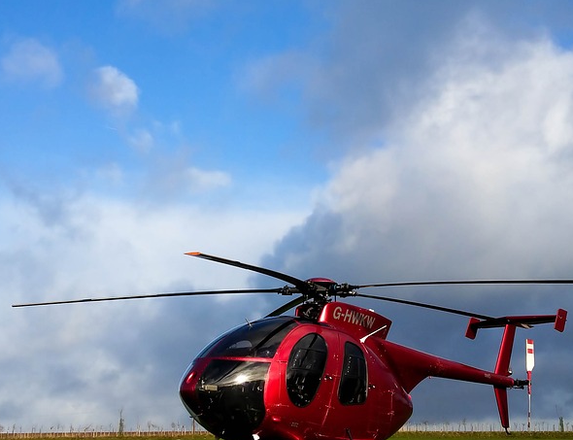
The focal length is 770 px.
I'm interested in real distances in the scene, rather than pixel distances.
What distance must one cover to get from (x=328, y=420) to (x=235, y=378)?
98.7 inches

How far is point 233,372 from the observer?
1410cm

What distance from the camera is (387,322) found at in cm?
1753

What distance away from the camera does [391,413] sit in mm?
17301

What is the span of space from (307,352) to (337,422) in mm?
1817

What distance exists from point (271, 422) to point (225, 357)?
1477 mm

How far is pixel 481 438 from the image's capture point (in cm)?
7701

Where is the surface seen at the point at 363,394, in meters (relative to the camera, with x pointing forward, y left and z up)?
(16.15, -1.62, -3.73)

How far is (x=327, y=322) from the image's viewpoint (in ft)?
52.5

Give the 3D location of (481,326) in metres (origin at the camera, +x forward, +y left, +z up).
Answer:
(21.07, -5.32, -2.98)

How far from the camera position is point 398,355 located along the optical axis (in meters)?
18.1

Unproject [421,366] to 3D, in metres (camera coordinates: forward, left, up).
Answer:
(18.65, -3.28, -3.61)

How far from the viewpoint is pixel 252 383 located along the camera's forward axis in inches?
554

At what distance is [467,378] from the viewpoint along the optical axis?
1999cm

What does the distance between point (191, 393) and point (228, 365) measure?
872 millimetres

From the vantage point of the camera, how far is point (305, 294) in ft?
52.2
